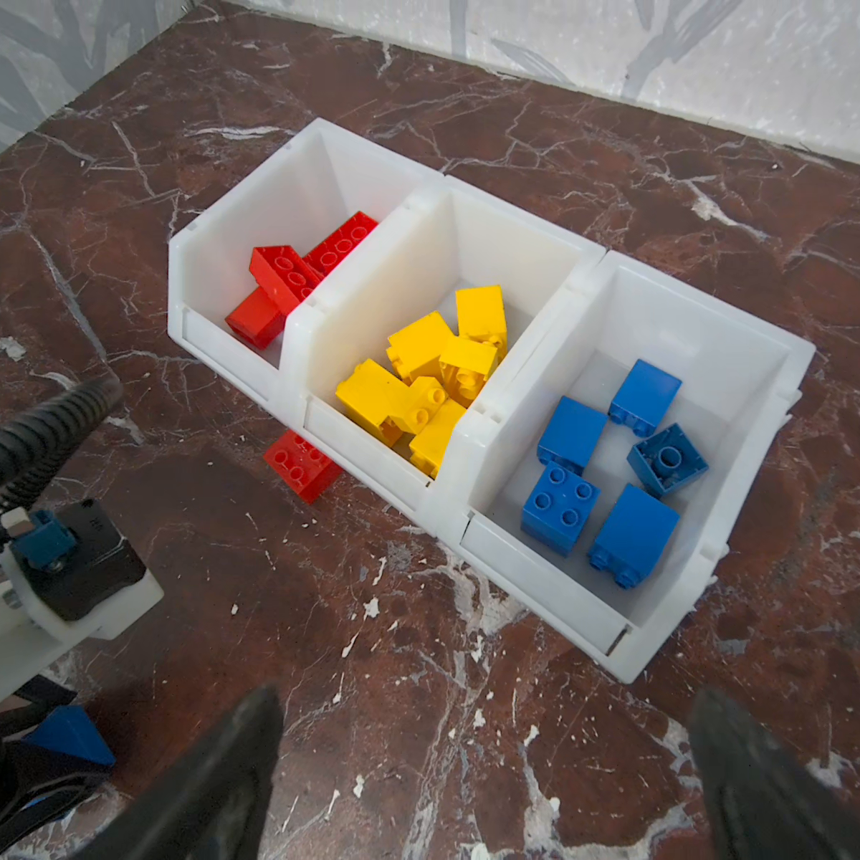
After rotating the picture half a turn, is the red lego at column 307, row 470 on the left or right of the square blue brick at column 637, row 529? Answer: Right.
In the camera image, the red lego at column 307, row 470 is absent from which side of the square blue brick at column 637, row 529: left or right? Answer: Right.
